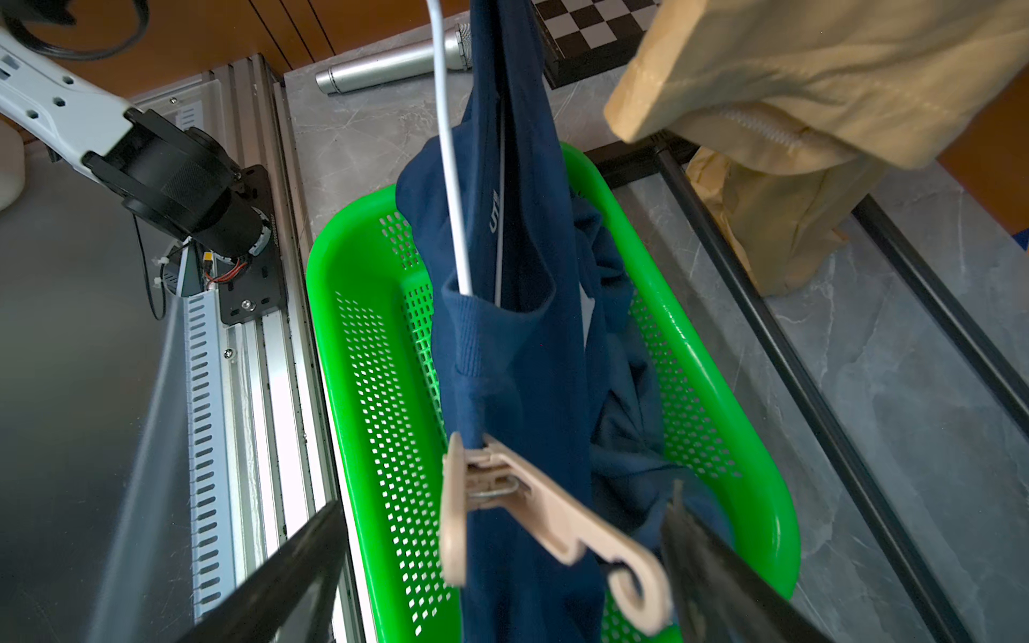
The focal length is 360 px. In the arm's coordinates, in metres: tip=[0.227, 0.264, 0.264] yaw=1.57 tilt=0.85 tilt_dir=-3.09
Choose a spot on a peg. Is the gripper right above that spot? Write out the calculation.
Peg: at (502, 484)
Spot straight below the gripper: (507, 517)
Offset right in the image ≈ -0.001 m
Offset up in the image ≈ 0.008 m
Image right, in the arm's axes = (cos(yaw), sin(yaw)) = (cos(1.57), sin(1.57)) = (0.001, 1.000)
Image up, in the arm's axes = (-sin(yaw), cos(yaw)) = (-1.000, 0.001)
Move = offset right × image right + offset up × image up = -0.001 × (0.001, 1.000) + 0.008 × (-1.000, 0.001) = (-0.008, -0.001) m
Target = tip + move = (0.227, 0.264) + (-0.008, -0.001) = (0.219, 0.263) m
Distance to move = √((-0.008)² + (-0.001)²) = 0.008 m
Lined up (within 0.02 m)? 0.008 < 0.02, so yes
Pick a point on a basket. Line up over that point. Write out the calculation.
Basket: at (326, 278)
Spot straight below the gripper: (507, 517)
Offset right in the image ≈ -0.163 m
Offset up in the image ≈ 0.151 m
Image right, in the arm's axes = (cos(yaw), sin(yaw)) = (cos(1.57), sin(1.57)) = (0.001, 1.000)
Image up, in the arm's axes = (-sin(yaw), cos(yaw)) = (-1.000, 0.001)
Move = offset right × image right + offset up × image up = -0.163 × (0.001, 1.000) + 0.151 × (-1.000, 0.001) = (-0.151, -0.163) m
Target = tip + move = (0.227, 0.264) + (-0.151, -0.163) = (0.076, 0.101) m
Distance to move = √((-0.151)² + (-0.163)²) = 0.222 m
Already lined up (within 0.02 m)? 0.222 ≥ 0.02, so no
